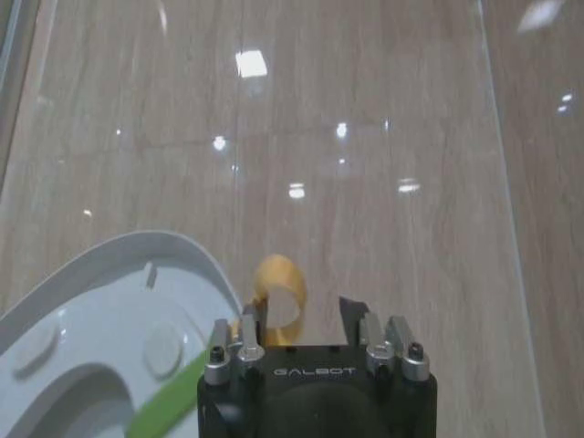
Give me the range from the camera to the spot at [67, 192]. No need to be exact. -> 26 inches.
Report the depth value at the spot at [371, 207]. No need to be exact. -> 21 inches.
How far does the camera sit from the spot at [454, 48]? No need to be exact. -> 23 inches.
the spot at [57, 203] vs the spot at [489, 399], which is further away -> The spot at [57, 203].
